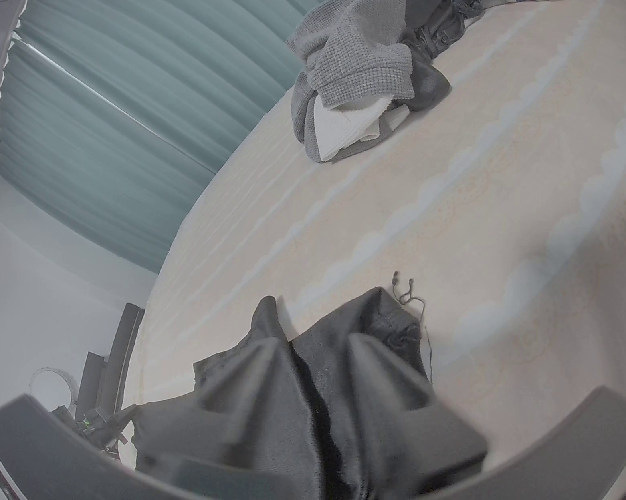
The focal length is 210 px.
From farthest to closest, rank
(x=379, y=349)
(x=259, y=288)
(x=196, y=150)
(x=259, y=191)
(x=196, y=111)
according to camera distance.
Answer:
1. (x=196, y=150)
2. (x=196, y=111)
3. (x=259, y=191)
4. (x=259, y=288)
5. (x=379, y=349)

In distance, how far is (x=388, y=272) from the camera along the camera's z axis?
0.122m

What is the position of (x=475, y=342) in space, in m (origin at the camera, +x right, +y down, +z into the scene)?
(0.072, 0.042, 0.075)

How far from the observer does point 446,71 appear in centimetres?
14.9

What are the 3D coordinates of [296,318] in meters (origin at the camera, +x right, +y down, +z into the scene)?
(-0.013, 0.053, 0.157)

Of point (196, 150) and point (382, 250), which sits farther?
point (196, 150)

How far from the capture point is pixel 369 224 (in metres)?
0.149

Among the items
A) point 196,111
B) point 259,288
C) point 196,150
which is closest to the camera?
point 259,288

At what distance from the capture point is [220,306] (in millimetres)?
265

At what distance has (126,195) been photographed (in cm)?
136.9

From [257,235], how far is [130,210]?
6.653 ft

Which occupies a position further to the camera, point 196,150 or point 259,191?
point 196,150

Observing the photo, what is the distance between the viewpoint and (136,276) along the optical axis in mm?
1942

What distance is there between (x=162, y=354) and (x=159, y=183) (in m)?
1.536

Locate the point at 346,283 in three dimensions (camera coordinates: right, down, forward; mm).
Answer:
(23, 23, 141)

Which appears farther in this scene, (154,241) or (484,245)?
(154,241)

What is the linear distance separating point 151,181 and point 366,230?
1869mm

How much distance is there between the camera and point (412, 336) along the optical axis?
90mm

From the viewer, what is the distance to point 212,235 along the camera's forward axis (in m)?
0.472

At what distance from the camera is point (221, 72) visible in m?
0.927

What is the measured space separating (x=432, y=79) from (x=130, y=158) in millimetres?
1906

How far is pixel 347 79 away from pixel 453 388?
0.691 feet

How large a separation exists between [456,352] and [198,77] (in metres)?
1.580
